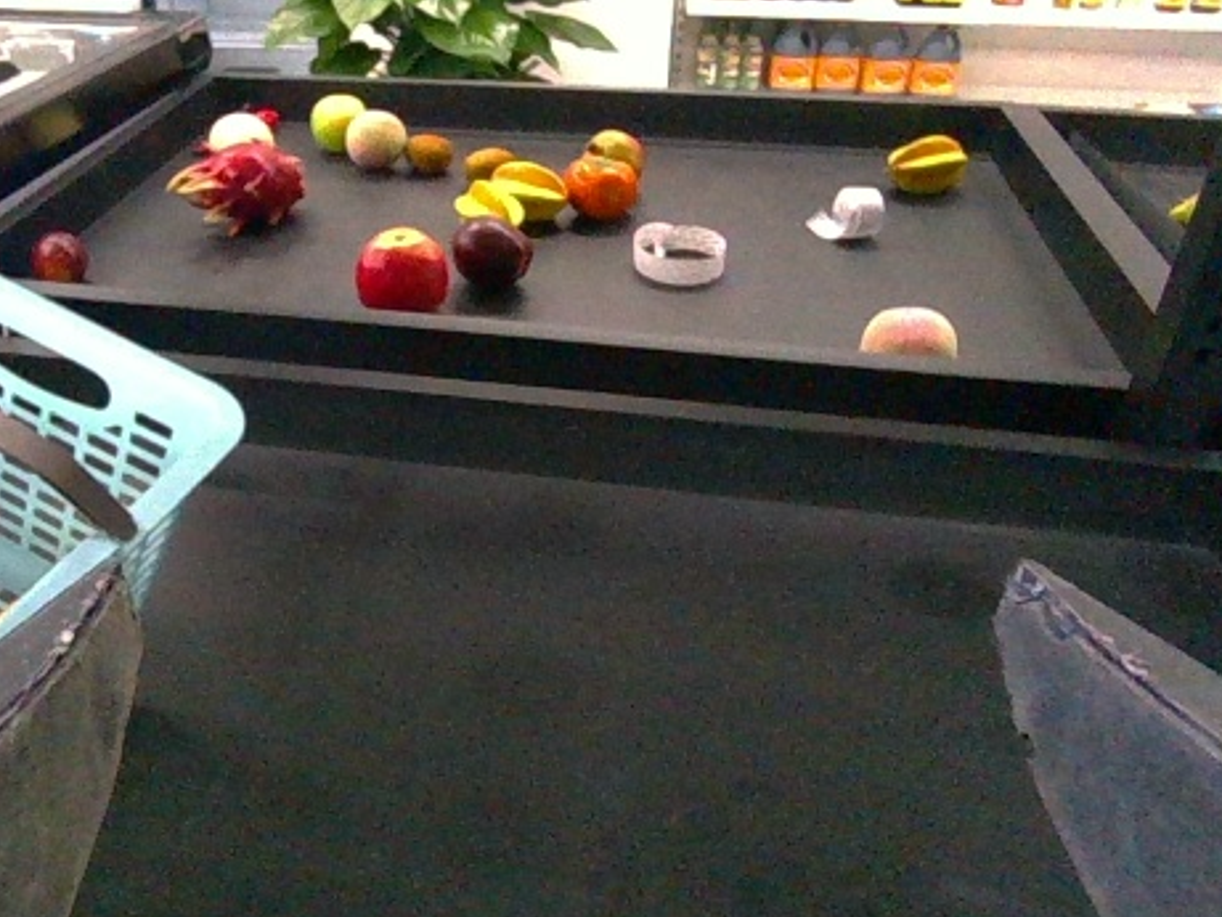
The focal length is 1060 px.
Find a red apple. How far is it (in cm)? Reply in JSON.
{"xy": [398, 269], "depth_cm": 105.5}
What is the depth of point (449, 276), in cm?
116.4
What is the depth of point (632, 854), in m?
0.565
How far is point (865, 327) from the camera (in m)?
1.045
